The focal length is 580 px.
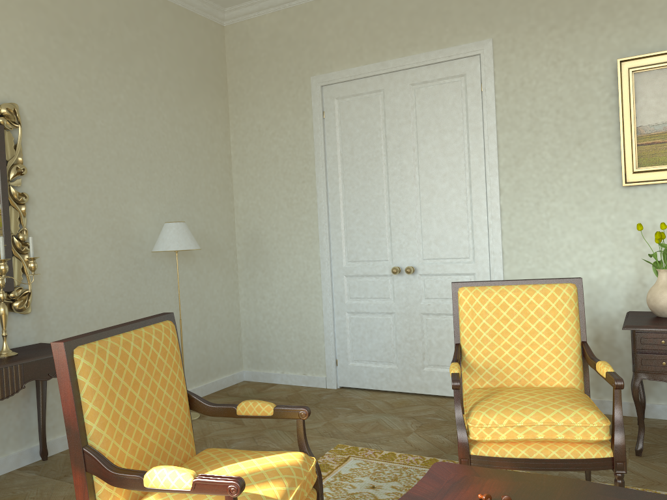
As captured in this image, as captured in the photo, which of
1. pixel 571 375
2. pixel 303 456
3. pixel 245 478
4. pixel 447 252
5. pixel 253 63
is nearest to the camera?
pixel 245 478

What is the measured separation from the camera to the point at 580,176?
4164 mm

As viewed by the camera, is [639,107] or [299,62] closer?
[639,107]

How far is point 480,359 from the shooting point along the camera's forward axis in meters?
3.00

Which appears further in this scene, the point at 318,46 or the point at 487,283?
the point at 318,46

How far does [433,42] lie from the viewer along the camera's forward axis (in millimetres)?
4648

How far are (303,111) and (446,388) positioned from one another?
2.74 metres

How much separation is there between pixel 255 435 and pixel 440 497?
2417mm

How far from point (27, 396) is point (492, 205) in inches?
139

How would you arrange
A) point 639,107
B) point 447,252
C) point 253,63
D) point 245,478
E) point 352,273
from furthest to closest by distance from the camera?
point 253,63 → point 352,273 → point 447,252 → point 639,107 → point 245,478

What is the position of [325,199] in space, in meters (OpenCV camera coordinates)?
(-0.07, -0.45, 5.17)

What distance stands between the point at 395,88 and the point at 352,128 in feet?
1.65

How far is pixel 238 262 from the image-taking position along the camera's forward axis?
570 cm

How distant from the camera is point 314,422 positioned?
428cm

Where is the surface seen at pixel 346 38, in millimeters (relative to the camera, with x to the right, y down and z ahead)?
(116, -1837, 5021)

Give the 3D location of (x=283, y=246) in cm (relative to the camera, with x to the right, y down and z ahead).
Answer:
(-48, -3, 544)

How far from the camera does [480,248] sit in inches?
179

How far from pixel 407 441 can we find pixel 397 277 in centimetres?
150

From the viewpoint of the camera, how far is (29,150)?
3.84 m

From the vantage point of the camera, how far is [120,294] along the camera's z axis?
4450 mm

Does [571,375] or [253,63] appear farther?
[253,63]

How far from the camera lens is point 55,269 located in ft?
13.0

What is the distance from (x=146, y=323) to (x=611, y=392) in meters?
3.40
